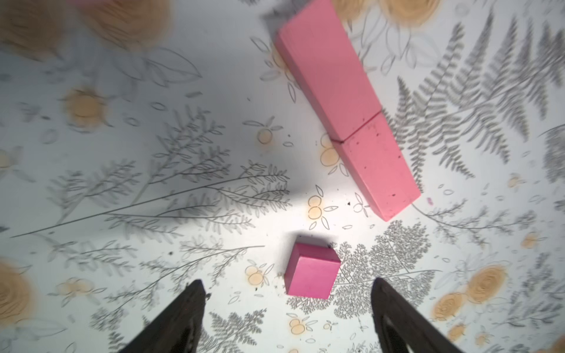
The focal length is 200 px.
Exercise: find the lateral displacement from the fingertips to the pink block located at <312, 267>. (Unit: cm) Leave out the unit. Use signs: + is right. 1.8
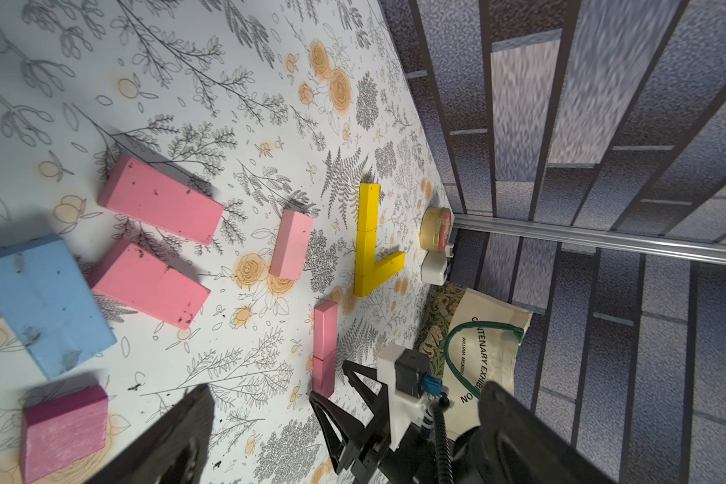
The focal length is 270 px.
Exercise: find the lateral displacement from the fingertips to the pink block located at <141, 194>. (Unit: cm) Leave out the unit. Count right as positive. -11.0
